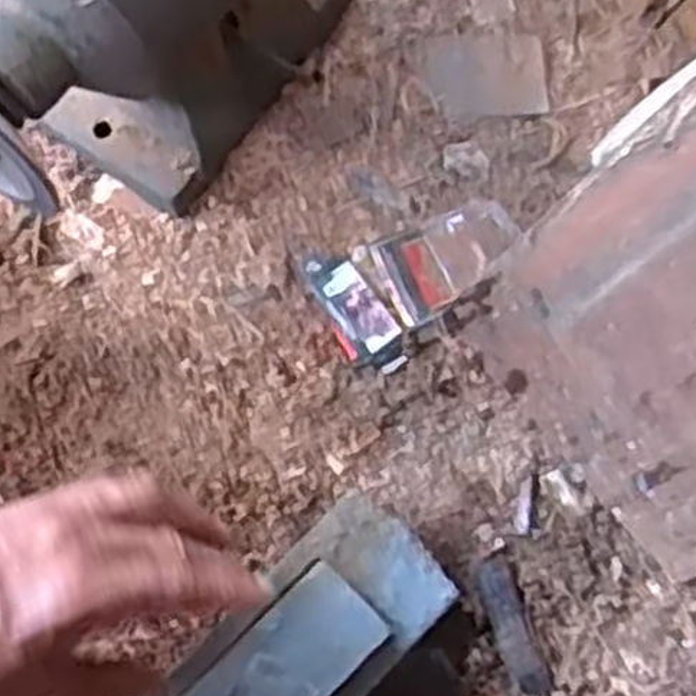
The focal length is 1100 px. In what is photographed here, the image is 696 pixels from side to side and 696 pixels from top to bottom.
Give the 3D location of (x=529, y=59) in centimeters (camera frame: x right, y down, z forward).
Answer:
(10.4, -16.6, 65.5)

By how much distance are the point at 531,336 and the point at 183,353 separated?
0.599ft

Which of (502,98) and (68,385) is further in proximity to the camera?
(502,98)

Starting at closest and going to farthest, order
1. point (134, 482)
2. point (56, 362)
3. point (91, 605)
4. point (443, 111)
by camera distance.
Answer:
point (91, 605), point (134, 482), point (56, 362), point (443, 111)

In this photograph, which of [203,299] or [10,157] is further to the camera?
[203,299]

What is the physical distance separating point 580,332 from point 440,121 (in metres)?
0.163

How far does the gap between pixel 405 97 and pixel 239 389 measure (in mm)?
196

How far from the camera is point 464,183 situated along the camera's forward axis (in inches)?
25.01

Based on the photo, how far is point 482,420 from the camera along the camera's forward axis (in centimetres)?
60.0

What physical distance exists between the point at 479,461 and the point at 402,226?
13.7cm

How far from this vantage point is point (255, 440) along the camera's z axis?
0.588 metres

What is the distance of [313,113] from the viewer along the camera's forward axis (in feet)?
2.081

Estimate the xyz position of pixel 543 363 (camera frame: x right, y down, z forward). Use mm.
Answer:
(100, 9, 574)

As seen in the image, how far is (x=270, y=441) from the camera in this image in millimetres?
588

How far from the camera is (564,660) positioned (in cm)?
56.9

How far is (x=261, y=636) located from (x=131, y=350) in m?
0.170

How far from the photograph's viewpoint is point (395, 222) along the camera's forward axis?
0.621m

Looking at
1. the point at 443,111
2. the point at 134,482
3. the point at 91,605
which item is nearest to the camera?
the point at 91,605

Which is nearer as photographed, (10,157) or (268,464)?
(10,157)

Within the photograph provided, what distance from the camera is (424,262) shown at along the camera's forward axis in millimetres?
607

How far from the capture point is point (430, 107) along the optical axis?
25.15 inches

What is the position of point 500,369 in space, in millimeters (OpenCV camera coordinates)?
(81, 12, 592)

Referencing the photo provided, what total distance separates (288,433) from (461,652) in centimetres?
14.6
